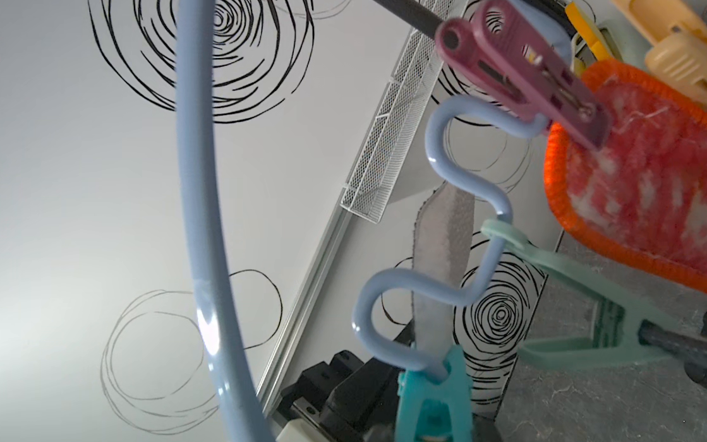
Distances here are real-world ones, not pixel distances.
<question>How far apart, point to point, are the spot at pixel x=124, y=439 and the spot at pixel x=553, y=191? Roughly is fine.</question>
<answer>780 millimetres</answer>
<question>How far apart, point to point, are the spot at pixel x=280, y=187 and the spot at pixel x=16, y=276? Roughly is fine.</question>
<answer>361 millimetres</answer>
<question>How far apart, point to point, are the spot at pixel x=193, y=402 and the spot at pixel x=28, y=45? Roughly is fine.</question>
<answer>531 millimetres</answer>
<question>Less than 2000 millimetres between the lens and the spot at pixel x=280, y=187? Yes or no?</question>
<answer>yes</answer>
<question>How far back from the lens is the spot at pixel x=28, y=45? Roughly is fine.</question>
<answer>659 millimetres</answer>
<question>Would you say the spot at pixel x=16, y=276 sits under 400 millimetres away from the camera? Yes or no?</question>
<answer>no</answer>
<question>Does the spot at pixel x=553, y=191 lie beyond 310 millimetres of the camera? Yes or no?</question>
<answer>no</answer>
